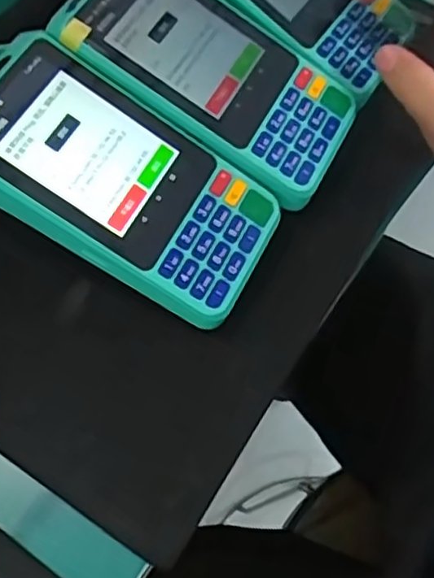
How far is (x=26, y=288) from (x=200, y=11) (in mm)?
163

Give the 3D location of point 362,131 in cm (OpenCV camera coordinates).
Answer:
(7.9, -8.6, 35.0)

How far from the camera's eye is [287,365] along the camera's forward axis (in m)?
0.303

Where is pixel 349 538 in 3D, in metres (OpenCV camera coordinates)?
(0.108, 0.204, 0.552)

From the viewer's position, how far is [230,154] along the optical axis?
0.307 meters

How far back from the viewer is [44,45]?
291 millimetres

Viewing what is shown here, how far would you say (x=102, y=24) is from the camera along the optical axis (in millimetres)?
300

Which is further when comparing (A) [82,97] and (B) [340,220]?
(B) [340,220]

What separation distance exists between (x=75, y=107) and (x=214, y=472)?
0.173m

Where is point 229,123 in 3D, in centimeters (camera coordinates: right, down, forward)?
(0.6, -8.0, 31.0)

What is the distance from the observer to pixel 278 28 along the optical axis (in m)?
0.335

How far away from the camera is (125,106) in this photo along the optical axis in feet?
0.975

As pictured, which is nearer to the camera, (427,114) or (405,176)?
(427,114)

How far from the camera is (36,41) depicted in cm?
29.0

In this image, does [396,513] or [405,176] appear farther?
[396,513]

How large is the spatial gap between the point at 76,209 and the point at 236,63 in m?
0.112

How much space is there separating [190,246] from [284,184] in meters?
0.058

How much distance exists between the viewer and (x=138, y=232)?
0.286 meters

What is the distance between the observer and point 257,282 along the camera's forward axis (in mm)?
315

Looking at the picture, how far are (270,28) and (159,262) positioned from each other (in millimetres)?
145

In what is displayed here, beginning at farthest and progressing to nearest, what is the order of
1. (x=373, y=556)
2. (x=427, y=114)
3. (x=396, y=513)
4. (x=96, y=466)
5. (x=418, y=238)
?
(x=418, y=238), (x=373, y=556), (x=396, y=513), (x=427, y=114), (x=96, y=466)

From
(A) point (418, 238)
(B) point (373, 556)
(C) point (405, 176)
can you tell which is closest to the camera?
(C) point (405, 176)

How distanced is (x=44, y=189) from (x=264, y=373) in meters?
0.127
